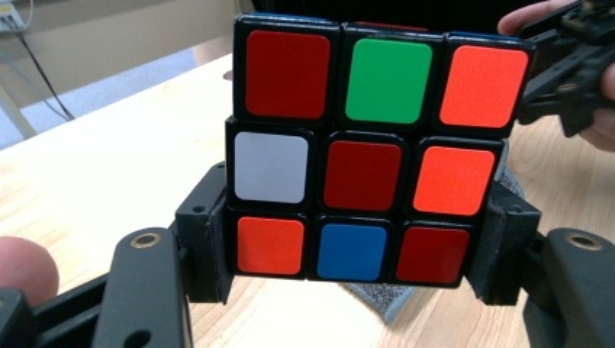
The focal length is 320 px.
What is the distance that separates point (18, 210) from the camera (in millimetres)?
276

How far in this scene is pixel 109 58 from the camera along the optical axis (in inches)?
54.35

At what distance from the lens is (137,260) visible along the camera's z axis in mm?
64

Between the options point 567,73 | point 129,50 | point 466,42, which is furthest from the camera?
point 129,50

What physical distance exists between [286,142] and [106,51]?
1638mm

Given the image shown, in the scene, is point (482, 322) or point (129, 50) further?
point (129, 50)

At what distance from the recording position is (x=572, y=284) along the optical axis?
0.054 metres

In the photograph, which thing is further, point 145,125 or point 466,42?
point 145,125

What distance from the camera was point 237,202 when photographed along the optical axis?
0.080 meters

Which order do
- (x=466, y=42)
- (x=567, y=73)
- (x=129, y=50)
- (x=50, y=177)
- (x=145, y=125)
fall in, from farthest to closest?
1. (x=129, y=50)
2. (x=145, y=125)
3. (x=50, y=177)
4. (x=567, y=73)
5. (x=466, y=42)

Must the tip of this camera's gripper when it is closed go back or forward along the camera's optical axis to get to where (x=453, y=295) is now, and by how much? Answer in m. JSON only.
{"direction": "forward", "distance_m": 0.079}

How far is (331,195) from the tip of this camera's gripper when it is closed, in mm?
33

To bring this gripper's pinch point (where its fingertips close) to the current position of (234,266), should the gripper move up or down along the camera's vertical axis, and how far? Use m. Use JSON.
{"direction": "down", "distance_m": 0.023}

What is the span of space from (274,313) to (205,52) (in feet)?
6.982

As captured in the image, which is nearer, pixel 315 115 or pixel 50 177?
pixel 315 115

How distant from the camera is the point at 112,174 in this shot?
30.7cm

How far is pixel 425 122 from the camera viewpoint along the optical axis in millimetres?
72

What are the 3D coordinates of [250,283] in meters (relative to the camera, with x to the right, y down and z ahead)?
(-0.037, 0.072, 0.206)

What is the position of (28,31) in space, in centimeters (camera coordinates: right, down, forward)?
(-101.3, -51.9, 113.7)

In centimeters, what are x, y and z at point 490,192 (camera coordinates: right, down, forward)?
(4.9, 0.5, 8.3)

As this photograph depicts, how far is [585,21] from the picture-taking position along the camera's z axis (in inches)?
7.47

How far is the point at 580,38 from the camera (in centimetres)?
18.9

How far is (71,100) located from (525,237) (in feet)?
5.552

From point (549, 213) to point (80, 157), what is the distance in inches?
17.23

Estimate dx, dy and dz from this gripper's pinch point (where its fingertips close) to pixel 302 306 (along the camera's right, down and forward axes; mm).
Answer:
(-13, 79, 80)
